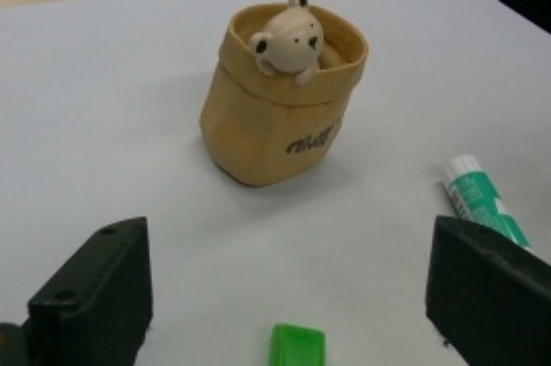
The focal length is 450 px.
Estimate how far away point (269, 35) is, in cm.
18.8
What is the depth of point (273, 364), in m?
0.187
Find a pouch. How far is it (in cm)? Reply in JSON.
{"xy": [283, 101], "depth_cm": 21.6}
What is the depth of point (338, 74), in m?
0.219
